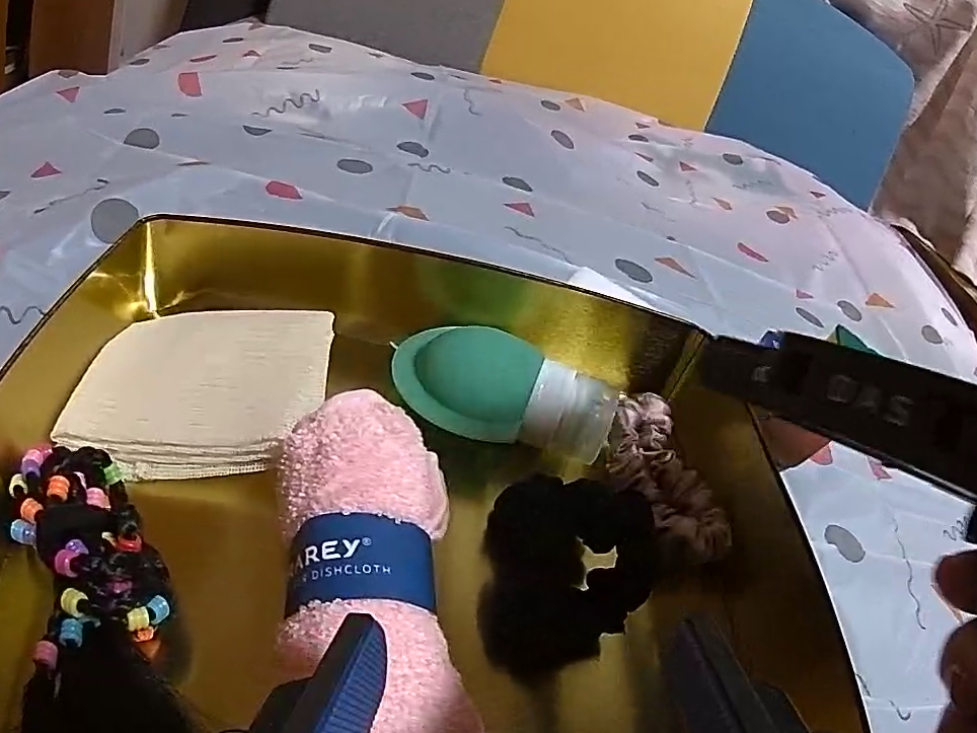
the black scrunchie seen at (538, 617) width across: 0.055 meters.
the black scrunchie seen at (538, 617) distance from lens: 0.200 meters.
